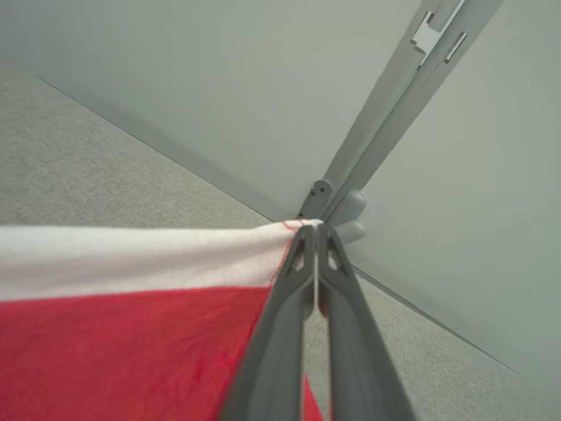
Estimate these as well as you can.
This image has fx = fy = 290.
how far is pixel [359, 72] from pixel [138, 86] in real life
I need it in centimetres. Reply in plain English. That's roughly 39.0 cm.
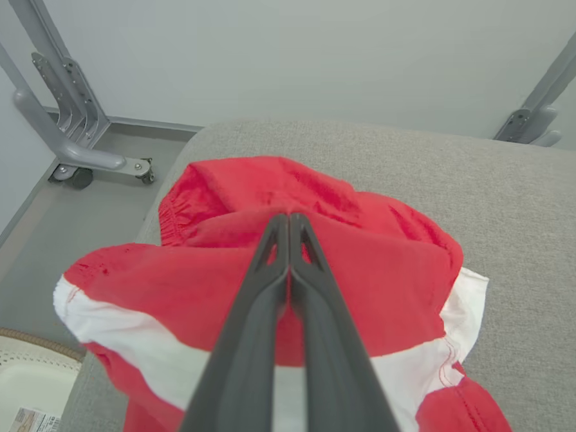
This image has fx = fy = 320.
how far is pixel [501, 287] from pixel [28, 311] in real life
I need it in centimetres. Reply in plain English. That's roughly 76.6 cm.
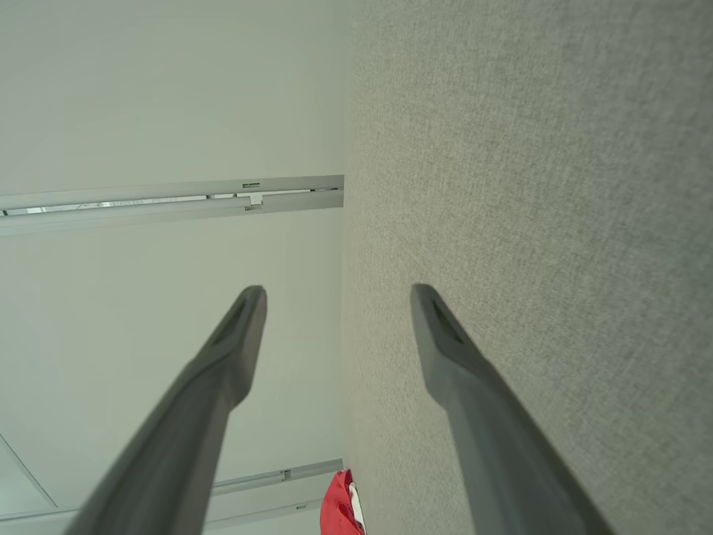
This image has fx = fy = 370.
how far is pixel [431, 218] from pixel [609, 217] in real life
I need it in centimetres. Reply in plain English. That's roughly 12.0 cm.
